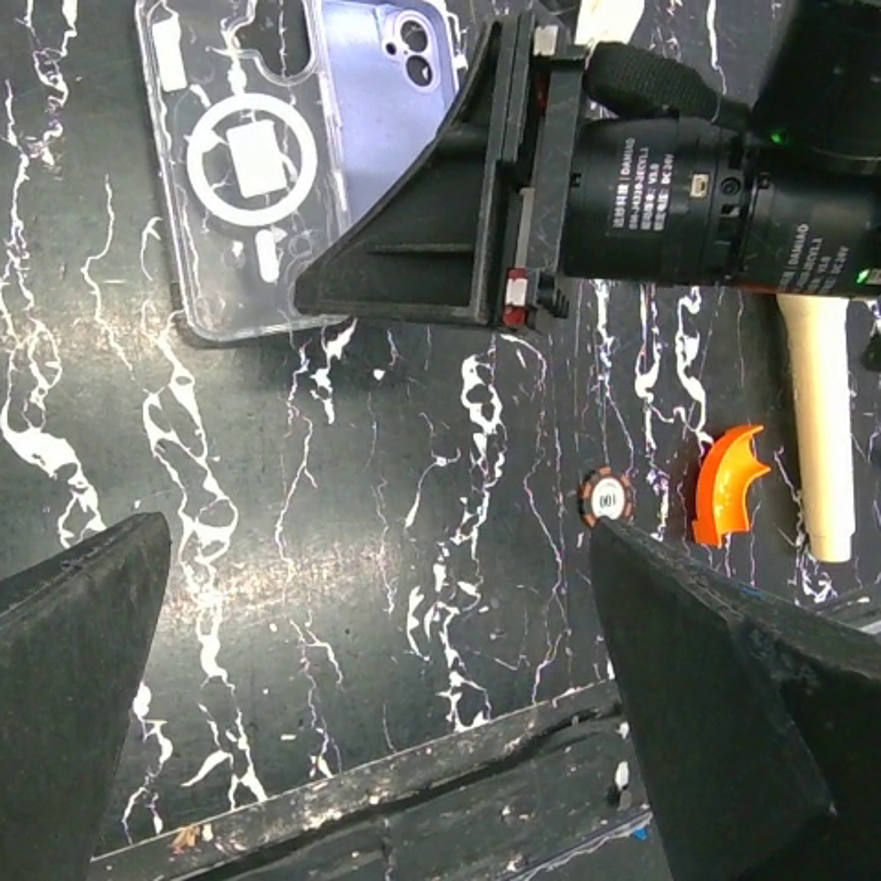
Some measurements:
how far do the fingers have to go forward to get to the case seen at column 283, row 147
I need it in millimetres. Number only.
242
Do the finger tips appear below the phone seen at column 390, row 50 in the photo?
yes
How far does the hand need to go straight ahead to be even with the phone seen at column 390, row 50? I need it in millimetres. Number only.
302
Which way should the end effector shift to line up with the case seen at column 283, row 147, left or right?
left
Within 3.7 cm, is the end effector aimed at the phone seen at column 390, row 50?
yes
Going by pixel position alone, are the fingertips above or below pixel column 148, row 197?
below
